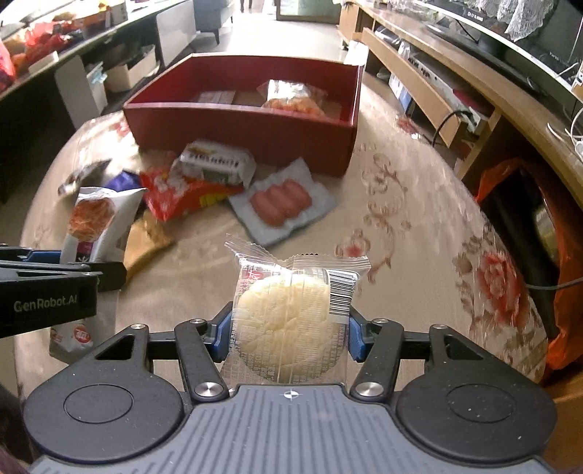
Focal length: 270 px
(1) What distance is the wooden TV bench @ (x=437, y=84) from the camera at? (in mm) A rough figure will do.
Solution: 407
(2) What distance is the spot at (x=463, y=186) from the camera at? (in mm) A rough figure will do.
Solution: 289
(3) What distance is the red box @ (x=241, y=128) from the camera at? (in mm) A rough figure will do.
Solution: 252
